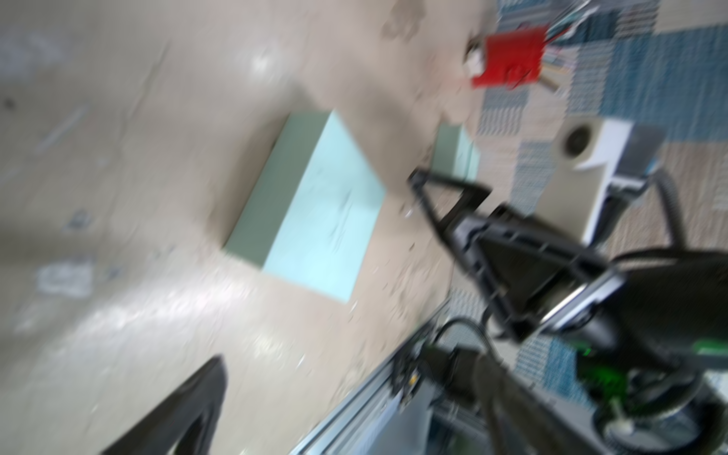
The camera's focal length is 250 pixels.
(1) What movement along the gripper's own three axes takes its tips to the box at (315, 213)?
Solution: 21 millimeters to the left, 26 millimeters up and 69 millimeters forward.
